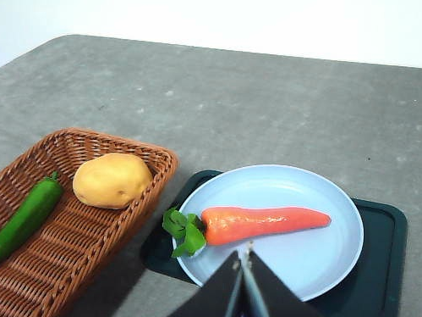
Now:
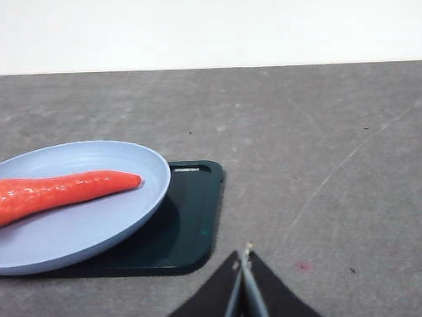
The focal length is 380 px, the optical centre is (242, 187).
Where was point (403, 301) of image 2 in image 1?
out of view
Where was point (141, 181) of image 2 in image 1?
[331, 222]
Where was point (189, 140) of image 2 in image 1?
[368, 169]
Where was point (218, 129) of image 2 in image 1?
[398, 159]
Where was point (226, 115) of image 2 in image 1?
[406, 141]
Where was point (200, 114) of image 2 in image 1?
[379, 134]
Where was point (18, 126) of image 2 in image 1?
[211, 119]
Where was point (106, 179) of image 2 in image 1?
[304, 217]
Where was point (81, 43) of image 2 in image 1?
[263, 26]
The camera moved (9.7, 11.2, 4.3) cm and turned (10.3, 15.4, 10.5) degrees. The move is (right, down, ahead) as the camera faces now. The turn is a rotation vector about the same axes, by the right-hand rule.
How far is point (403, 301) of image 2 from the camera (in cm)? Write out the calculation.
Same point in image 1: out of view, so can't triangulate
Depth: about 25.9 cm
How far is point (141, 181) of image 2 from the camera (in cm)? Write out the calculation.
Same point in image 1: (331, 222)
Lens distortion: small
Corrected for the turn = (331, 222) rotated by (-10.3, -15.4, -10.5) degrees = (240, 283)
Disparity in y = 283 - 181 = 102 px
Pixels from centre = 283 - 187 = 96 px
Depth = (focal length * move down - pixels from centre * move ahead) / disparity = (380 * 11.2 - 96 * 4.3) / 102 = (4256 - 412.8) / 102 = 3843.2 / 102 = 37.7 cm
